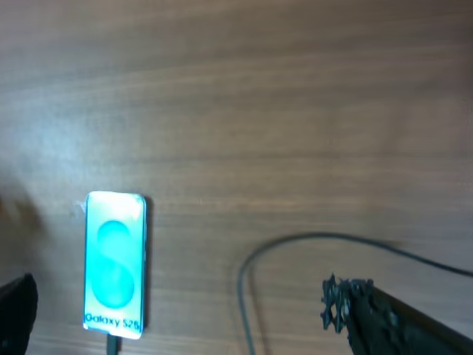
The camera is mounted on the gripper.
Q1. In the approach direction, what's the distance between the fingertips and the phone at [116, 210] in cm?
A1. 22.0 cm

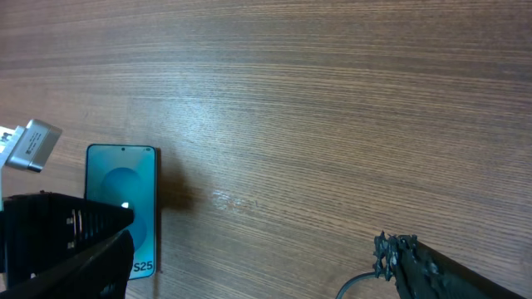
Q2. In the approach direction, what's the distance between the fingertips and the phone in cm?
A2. 17.3 cm

